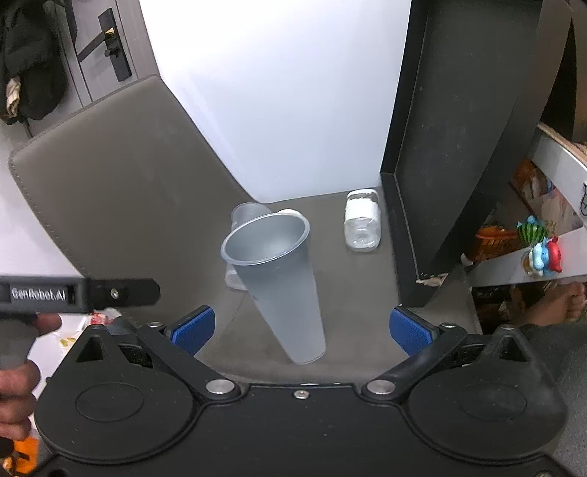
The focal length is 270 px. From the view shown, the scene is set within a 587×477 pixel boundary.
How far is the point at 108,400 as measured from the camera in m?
0.043

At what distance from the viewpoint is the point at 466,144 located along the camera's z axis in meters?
0.263

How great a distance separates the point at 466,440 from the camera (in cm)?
3.5

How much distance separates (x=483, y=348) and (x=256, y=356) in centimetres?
33.2

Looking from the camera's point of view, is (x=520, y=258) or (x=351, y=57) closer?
(x=520, y=258)

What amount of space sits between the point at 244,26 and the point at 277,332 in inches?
21.00

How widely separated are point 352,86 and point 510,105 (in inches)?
14.54

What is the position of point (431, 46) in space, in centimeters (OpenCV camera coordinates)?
(21.8, -33.6, 32.8)

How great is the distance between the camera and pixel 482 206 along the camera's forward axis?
0.218m

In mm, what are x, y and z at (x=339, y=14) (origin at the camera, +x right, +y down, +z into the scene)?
(68, -421, 357)

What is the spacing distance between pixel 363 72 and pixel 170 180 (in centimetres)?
40.3

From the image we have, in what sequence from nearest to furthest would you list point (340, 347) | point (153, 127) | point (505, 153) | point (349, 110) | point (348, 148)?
point (505, 153) < point (340, 347) < point (153, 127) < point (349, 110) < point (348, 148)

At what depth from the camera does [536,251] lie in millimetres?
180

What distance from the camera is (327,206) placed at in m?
0.575

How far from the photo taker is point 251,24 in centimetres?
38.7

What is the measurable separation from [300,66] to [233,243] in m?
0.393

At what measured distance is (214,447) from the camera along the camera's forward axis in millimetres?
38

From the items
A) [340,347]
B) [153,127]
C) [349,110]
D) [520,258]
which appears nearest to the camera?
[520,258]

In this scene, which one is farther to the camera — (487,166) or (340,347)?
(340,347)

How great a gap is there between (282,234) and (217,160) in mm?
353

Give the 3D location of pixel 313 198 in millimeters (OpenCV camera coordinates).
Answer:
(27, -109, 606)

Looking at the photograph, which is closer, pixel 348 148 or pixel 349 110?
pixel 349 110

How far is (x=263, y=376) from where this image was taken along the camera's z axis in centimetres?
33.2
